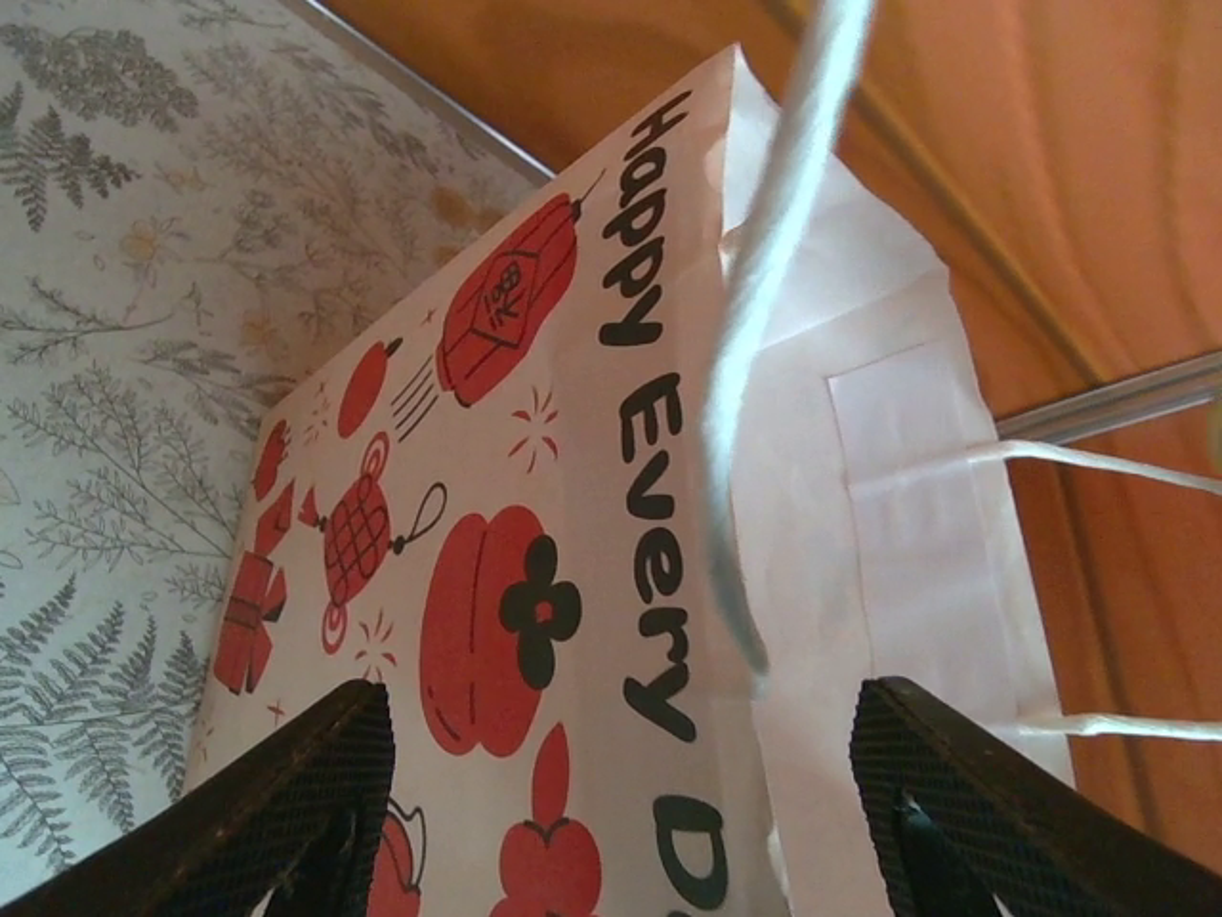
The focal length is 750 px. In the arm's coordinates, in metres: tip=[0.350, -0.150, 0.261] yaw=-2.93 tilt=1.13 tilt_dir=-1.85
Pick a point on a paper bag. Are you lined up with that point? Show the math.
Paper bag: pixel (472, 526)
Where the gripper would land if lowered straight down: (113, 783)
Gap right in the image ≈ 0.017 m
Gap up in the image ≈ 0.050 m
Image right, in the arm's axes = (cos(yaw), sin(yaw)) = (cos(-2.93), sin(-2.93)) = (-0.978, -0.210)
Image up, in the arm's axes = (-sin(yaw), cos(yaw)) = (0.210, -0.978)
Move = gap right * image right + gap up * image up = 0.017 * (-0.978, -0.210) + 0.050 * (0.210, -0.978) = (-0.006, -0.052) m
Goal = tip + move = (0.350, -0.150) + (-0.006, -0.052) = (0.344, -0.202) m
Distance to move = sqrt((-0.006)^2 + (-0.052)^2) = 0.052 m
Lined up (within 0.02 m)? 0.052 >= 0.02, so no
